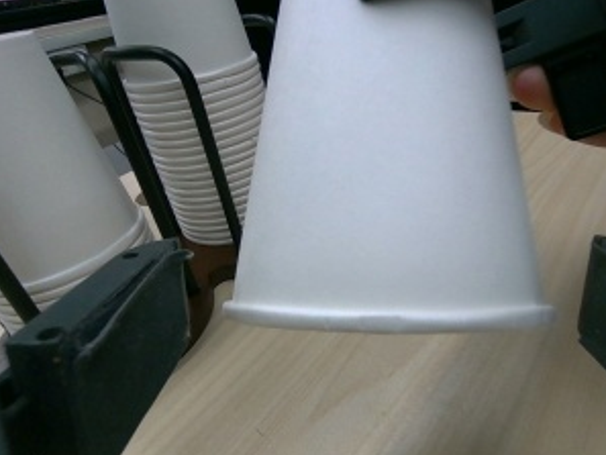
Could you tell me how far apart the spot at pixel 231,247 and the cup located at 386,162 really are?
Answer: 20.6 cm
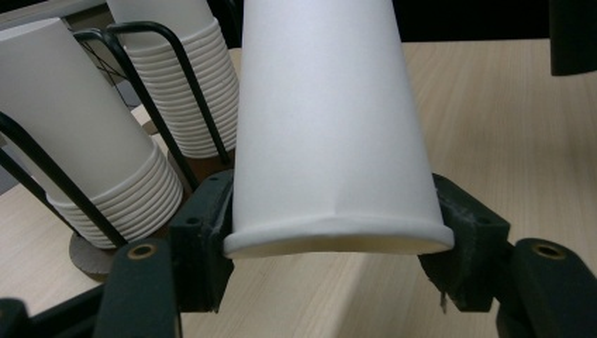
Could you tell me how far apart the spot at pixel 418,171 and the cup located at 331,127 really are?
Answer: 2.2 cm
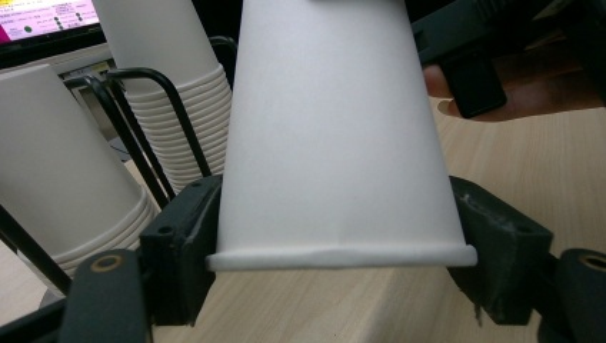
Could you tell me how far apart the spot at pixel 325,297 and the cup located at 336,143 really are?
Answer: 13.3 cm
